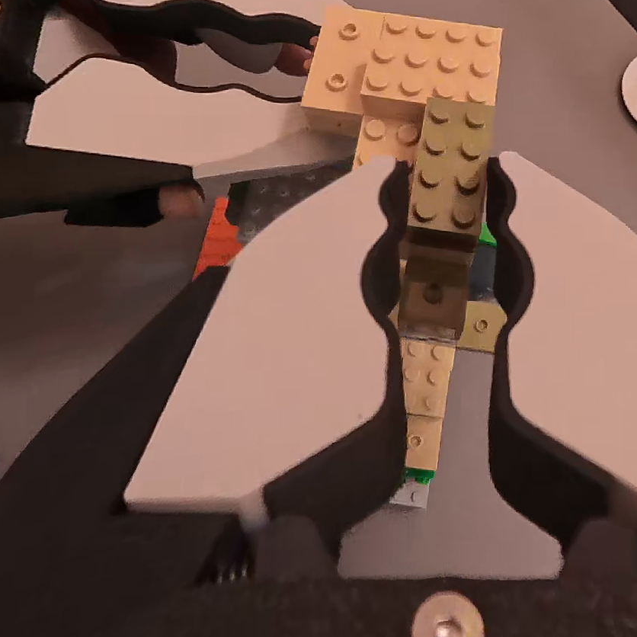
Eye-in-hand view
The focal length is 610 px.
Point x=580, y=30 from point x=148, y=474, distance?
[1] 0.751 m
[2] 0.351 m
2
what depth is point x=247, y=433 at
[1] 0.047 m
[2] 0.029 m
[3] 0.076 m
3
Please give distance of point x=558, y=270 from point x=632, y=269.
0.011 m.
